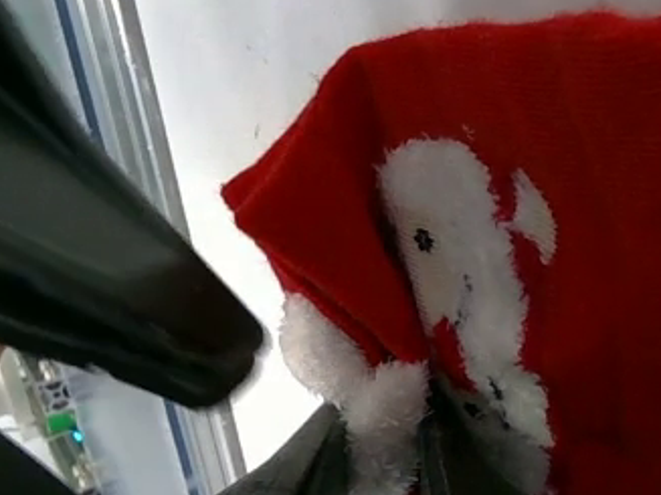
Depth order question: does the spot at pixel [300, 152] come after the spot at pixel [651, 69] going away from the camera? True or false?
true

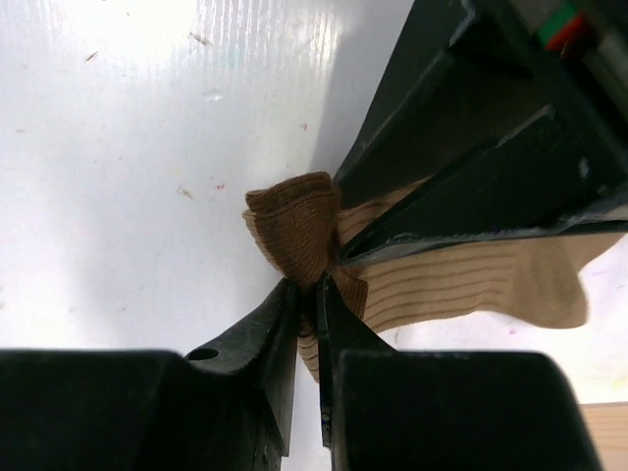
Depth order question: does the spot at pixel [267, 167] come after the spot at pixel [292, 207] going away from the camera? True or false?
true

